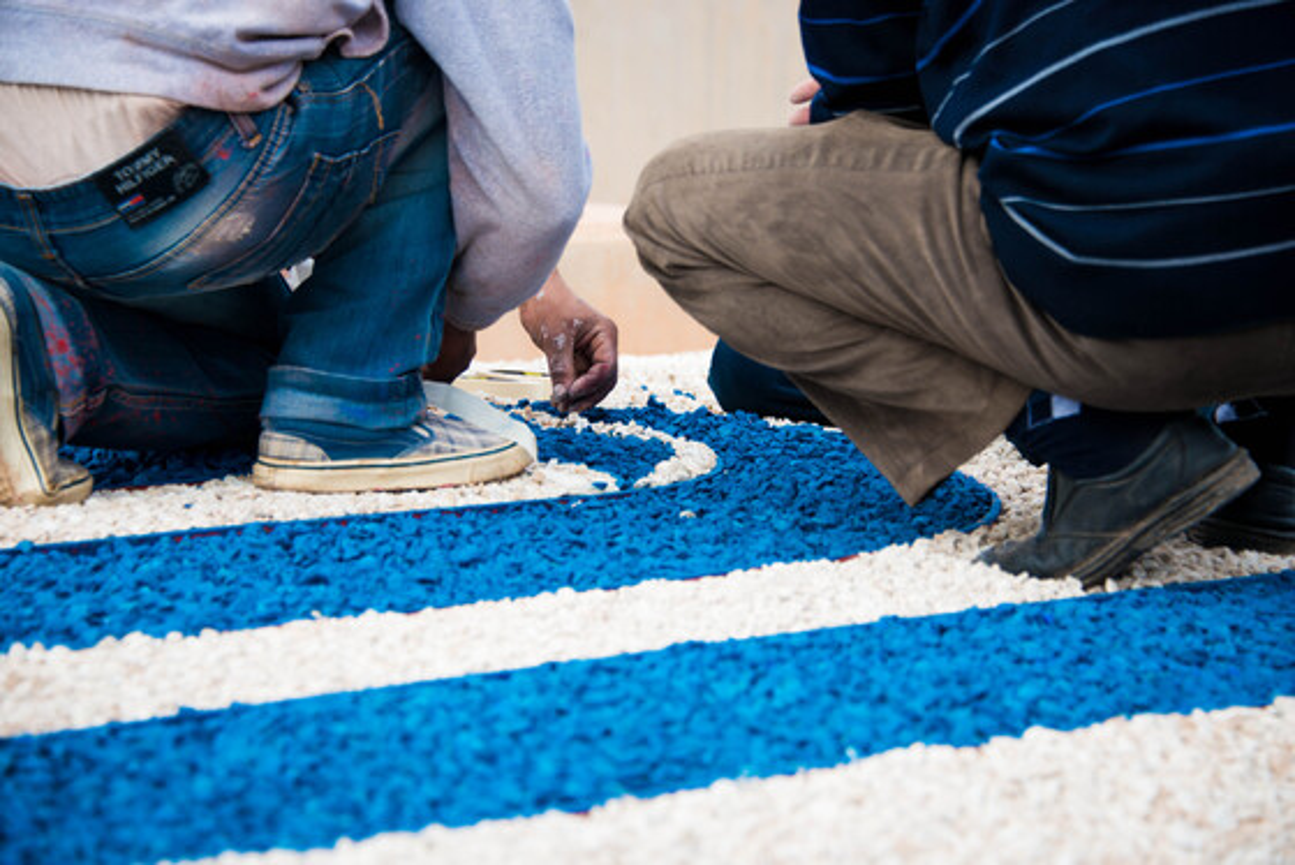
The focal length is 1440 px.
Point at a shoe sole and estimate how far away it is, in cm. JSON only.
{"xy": [391, 472], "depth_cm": 158.2}
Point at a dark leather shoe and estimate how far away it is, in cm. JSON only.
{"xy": [1129, 505], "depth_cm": 128.9}
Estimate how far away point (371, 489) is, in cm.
158.1
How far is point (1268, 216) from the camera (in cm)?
117.2
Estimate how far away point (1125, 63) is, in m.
1.186
